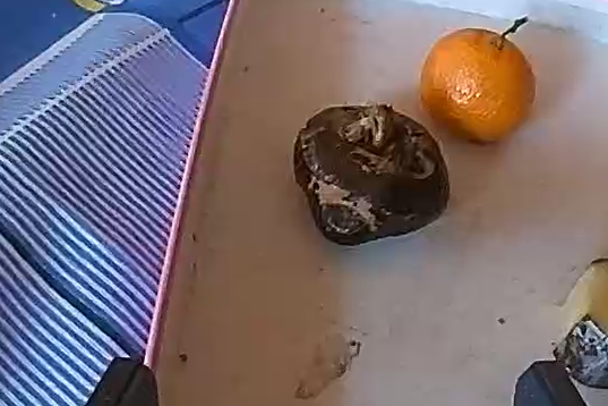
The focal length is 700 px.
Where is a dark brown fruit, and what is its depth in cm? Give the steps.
Location: (367, 166)
Edges: (299, 185), (441, 153)
Apparent size = √((441 - 299)² + (185 - 153)²) = 146 px
True size ≈ 4.5 cm
Distance from the camera = focal length × true size / apparent size = 700 × 4.5 / 146 = 21.6 cm
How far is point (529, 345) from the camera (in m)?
0.20
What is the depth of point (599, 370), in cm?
18.6
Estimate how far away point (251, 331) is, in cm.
18.8
